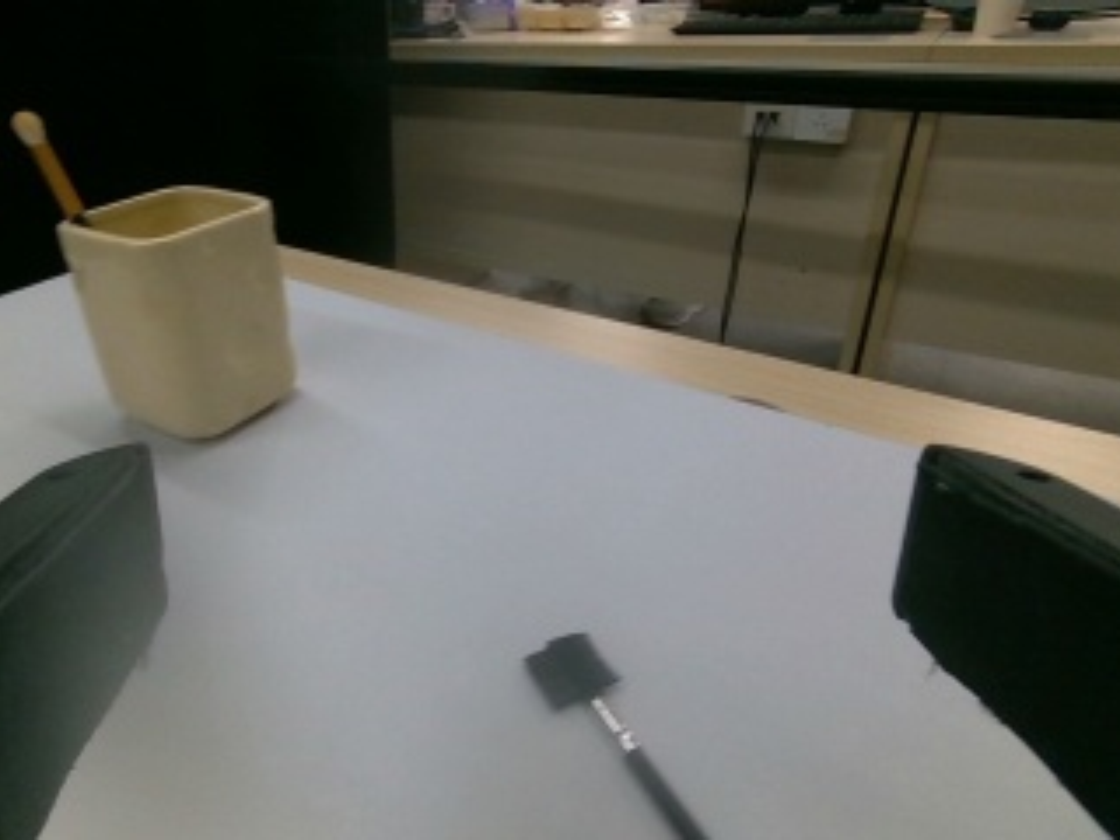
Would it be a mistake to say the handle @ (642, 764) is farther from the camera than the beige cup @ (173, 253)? yes
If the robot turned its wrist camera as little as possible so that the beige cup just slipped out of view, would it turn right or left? right
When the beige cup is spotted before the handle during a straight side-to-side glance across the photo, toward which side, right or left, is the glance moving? right
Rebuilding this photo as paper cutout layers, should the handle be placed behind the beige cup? no
